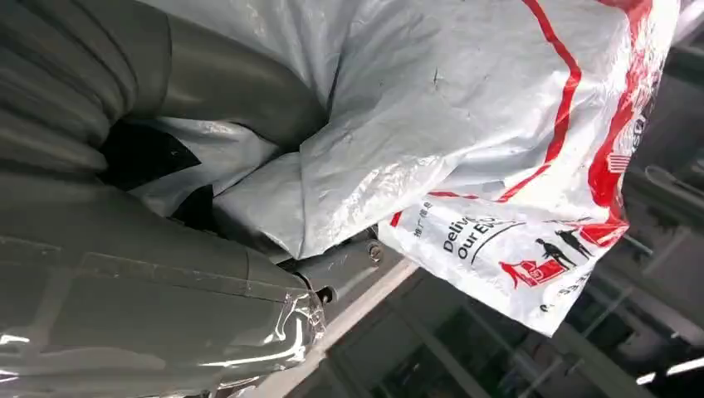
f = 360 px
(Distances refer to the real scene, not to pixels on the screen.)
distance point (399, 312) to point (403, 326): 11 cm
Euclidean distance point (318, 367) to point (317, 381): 9 cm
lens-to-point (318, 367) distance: 266 cm
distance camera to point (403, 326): 270 cm
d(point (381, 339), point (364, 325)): 17 cm
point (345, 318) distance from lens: 253 cm
